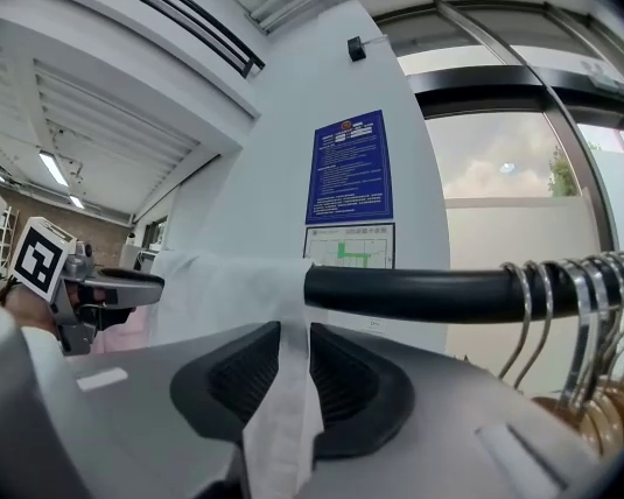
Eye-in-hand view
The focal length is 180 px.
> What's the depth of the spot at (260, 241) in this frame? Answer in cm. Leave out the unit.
74.7
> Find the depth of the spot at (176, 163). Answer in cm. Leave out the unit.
158.9
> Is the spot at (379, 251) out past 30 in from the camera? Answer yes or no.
no
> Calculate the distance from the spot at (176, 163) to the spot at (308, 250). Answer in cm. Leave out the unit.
210.2
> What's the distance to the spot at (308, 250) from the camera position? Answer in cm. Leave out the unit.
60.9
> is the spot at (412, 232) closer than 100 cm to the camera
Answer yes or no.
yes
